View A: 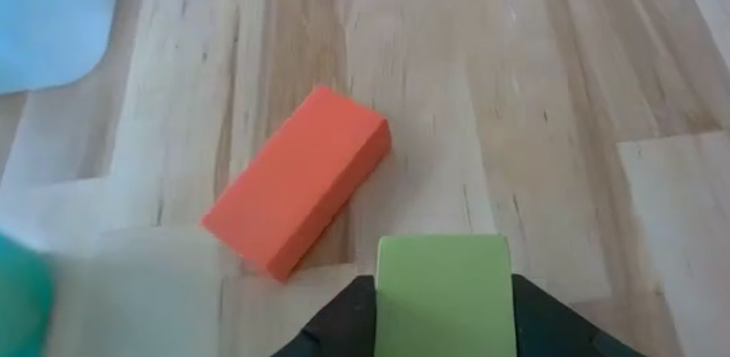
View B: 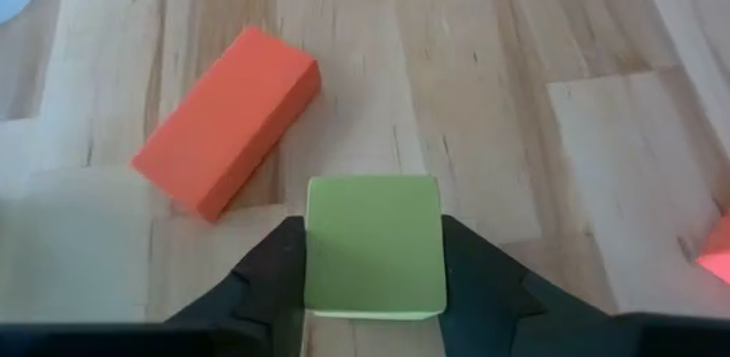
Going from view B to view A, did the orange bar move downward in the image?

yes

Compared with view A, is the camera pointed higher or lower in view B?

lower

